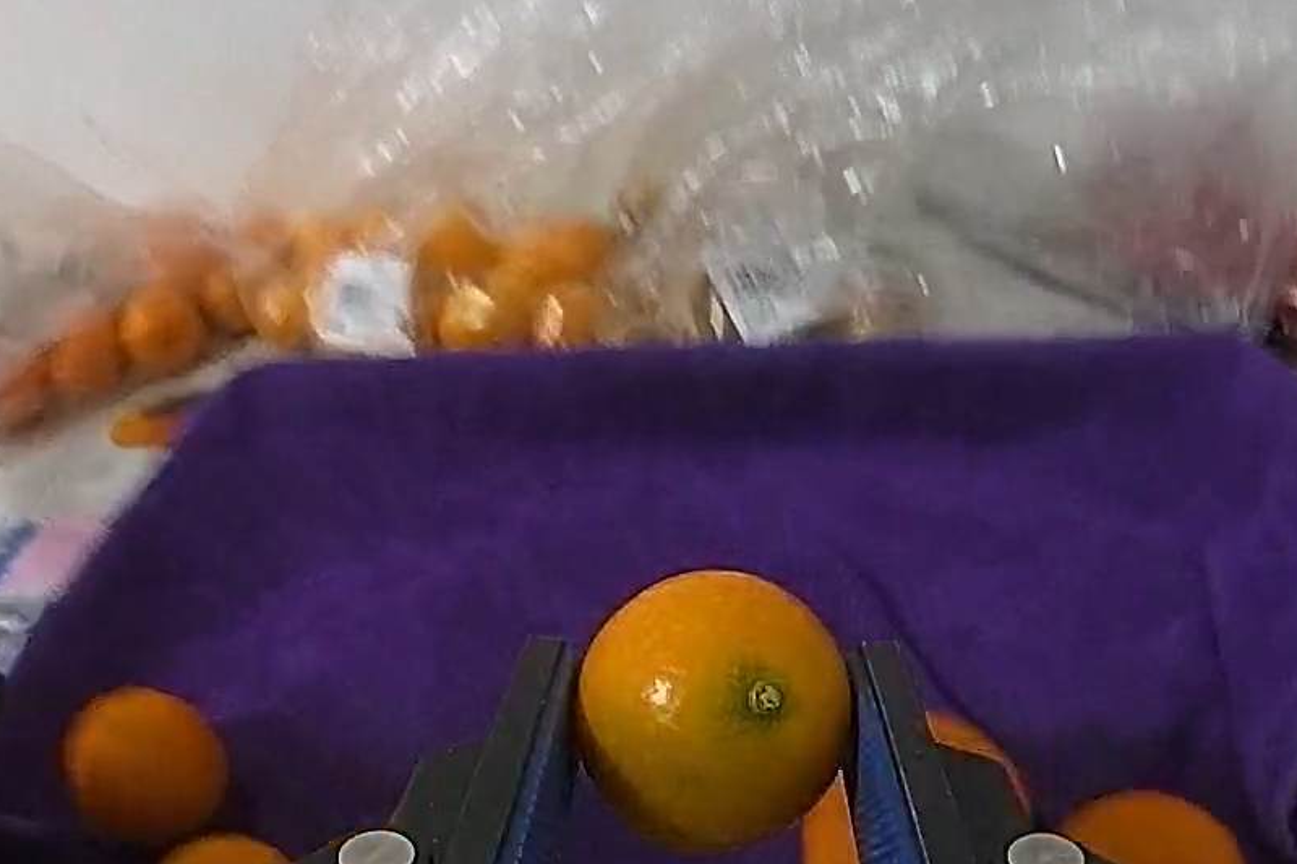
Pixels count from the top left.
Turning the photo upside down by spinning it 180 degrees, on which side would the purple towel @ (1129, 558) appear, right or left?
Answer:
left
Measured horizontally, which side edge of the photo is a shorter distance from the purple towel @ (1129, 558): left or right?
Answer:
right
